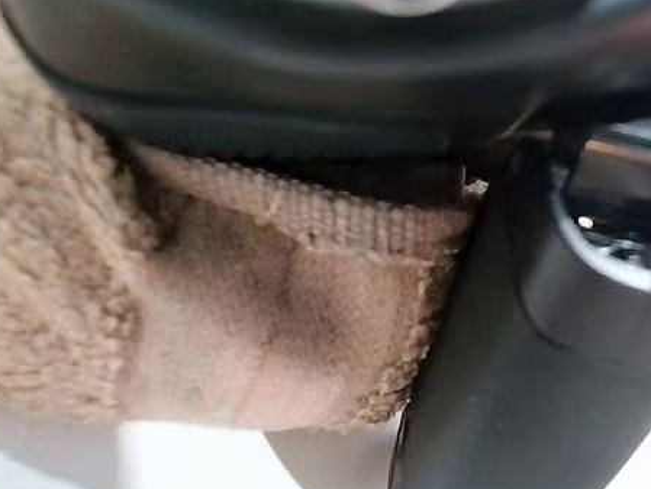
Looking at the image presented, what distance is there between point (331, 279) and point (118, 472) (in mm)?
69

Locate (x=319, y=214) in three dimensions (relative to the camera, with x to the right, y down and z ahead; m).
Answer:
(0.000, -0.004, 0.065)

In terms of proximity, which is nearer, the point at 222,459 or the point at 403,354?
the point at 403,354

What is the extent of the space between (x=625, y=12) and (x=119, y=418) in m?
0.099

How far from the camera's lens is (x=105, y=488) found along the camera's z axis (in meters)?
0.097

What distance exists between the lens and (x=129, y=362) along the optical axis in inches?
3.16

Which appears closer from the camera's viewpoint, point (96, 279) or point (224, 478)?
point (96, 279)

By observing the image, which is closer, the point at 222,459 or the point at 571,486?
the point at 571,486

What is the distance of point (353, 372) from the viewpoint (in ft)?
0.246

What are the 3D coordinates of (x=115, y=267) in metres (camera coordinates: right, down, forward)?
(-0.031, 0.004, 0.074)

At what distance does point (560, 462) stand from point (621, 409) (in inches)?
0.52

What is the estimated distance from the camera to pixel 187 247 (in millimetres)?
72

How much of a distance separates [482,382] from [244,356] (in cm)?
3.8

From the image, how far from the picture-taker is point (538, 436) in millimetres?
60

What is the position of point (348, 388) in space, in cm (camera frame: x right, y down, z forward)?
(0.4, 2.5, 7.6)

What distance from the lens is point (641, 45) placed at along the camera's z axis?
0.044 meters

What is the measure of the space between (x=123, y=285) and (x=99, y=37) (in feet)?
0.116

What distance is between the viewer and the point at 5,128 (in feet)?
0.237

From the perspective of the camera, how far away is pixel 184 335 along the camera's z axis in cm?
7.5

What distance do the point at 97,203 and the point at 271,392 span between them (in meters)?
0.039

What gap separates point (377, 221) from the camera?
64 mm
